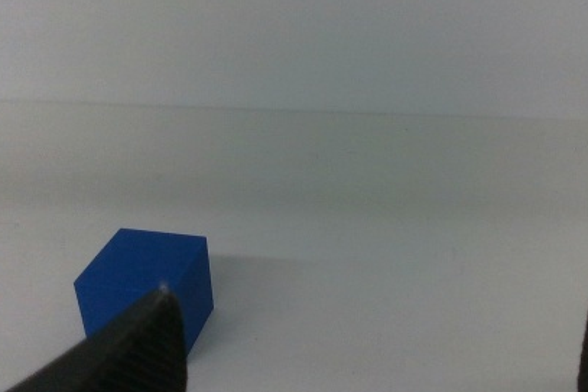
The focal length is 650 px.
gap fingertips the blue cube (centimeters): 25.2
